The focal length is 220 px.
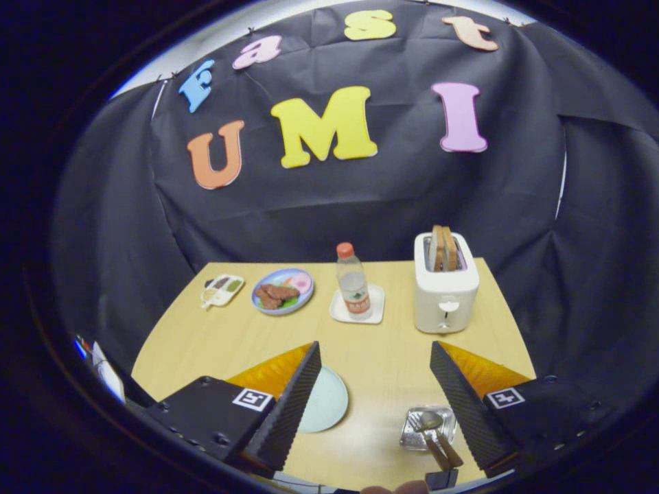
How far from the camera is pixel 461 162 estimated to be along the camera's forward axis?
0.575 metres

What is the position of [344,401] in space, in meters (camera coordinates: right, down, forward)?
(0.007, 0.317, 0.302)

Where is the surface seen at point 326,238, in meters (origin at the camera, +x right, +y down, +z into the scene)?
(-0.013, -0.037, 0.846)

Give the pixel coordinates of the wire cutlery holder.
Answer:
(414, 433)

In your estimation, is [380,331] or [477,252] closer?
[380,331]

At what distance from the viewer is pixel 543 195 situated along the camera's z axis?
18.90 inches

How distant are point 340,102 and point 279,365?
794mm

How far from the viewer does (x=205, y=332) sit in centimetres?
54.9

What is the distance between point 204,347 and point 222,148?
825mm

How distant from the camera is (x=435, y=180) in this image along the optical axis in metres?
0.634

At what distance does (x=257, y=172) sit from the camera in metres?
0.780

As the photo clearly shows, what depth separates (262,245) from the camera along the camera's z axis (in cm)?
92.9

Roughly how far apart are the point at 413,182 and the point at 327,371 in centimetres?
66.4

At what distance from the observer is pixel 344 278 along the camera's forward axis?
0.444 meters

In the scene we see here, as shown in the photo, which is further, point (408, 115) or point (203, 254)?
point (203, 254)

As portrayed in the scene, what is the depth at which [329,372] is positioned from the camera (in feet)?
1.203

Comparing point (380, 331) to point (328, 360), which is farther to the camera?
point (380, 331)

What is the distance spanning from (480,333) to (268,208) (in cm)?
83.5
